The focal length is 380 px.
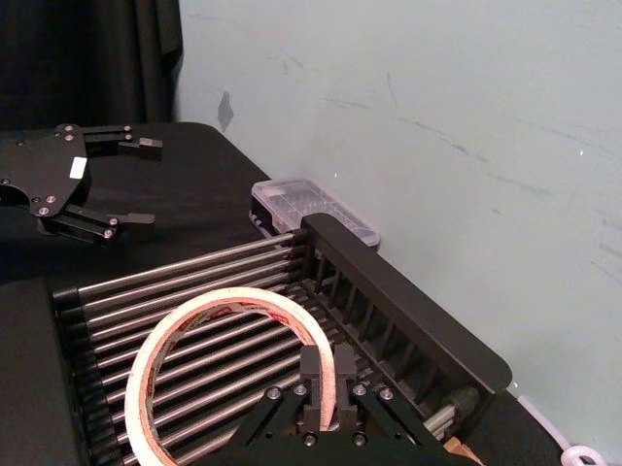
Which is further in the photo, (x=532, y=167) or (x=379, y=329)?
(x=379, y=329)

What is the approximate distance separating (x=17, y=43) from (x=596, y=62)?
0.868m

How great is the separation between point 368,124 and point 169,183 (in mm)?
307

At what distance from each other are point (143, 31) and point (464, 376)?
870 millimetres

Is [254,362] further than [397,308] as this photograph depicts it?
Yes

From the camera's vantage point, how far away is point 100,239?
267mm

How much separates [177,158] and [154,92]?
323mm

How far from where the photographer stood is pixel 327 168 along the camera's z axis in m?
0.494

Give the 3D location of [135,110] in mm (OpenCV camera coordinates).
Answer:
(-398, -288, 852)

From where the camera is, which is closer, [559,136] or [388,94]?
[559,136]

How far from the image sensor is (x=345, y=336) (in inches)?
13.54

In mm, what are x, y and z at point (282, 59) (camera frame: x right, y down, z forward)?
(-43, -248, 527)

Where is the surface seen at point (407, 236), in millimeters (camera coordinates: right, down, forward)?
(99, -2, 401)

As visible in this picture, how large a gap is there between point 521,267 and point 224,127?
0.595 m

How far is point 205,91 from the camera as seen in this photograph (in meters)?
0.778

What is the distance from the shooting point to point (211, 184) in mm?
571

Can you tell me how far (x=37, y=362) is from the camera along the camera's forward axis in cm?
20.2

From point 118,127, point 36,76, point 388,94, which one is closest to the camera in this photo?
point 118,127

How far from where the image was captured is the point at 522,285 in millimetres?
305

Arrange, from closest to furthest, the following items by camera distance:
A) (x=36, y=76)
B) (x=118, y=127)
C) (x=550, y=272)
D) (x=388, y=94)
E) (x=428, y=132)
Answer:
(x=550, y=272)
(x=118, y=127)
(x=428, y=132)
(x=388, y=94)
(x=36, y=76)

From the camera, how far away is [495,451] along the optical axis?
288mm

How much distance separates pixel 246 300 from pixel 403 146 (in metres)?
0.257

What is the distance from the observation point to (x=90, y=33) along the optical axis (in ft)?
2.550
